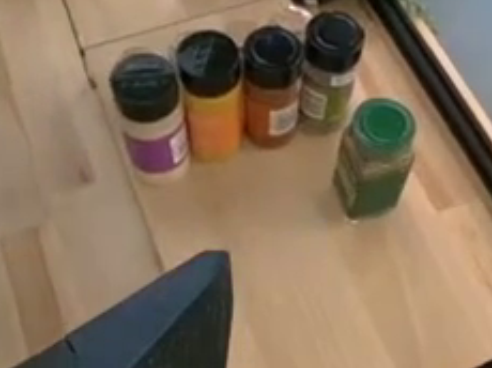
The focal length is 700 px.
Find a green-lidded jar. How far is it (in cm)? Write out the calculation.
Pixel: (373, 157)
Endpoints: (338, 151), (409, 168)
Apparent span = √((409 - 338)² + (168 - 151)²) = 73 px
True span ≈ 5.2 cm
Depth = focal length · true span / apparent span = 700 · 5.2 / 73 = 49.9 cm
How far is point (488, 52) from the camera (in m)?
1.779
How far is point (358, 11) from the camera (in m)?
0.728
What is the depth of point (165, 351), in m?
0.076
